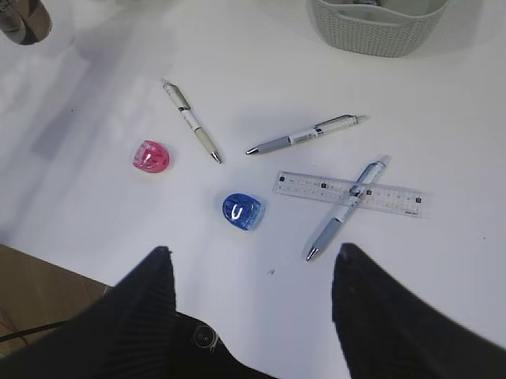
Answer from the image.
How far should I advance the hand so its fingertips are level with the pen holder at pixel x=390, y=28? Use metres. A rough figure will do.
0.34 m
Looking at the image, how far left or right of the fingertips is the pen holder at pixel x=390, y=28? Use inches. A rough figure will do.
Right: 6 in
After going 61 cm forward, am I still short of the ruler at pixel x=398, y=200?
No
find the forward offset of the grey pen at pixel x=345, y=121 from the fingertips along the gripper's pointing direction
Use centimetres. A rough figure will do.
34 cm
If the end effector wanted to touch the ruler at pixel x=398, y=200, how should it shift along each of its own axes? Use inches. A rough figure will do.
Right: 6 in; down: 5 in; forward: 11 in
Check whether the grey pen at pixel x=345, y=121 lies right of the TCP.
Yes
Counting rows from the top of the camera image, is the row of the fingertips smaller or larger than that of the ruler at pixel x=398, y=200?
Larger
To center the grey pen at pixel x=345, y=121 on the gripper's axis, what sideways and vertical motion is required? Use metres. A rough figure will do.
Right: 0.12 m; down: 0.06 m
